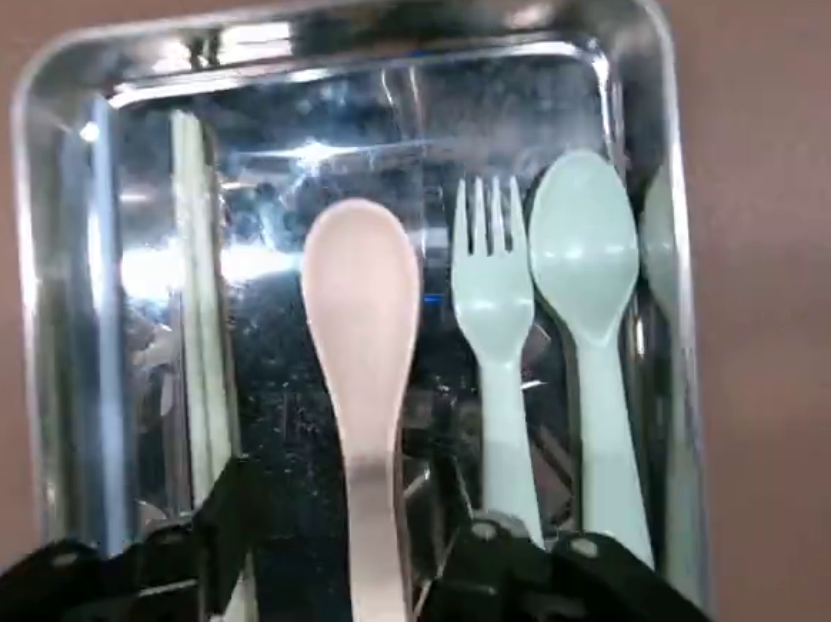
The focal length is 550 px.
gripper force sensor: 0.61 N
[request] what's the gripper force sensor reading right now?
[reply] the gripper force sensor reads 0.61 N.
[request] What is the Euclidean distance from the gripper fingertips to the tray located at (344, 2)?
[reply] About 13.9 cm.
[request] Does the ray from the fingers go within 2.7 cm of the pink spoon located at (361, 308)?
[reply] No.
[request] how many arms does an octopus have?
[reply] eight arms
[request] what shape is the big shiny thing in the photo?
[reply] rectangular with rounded corners
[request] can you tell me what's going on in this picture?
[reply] a black gripper is over a shiny metal tray holding a pink spoon, a pale green fork and spoon, and some thin pale sticks that look like chopsticks.
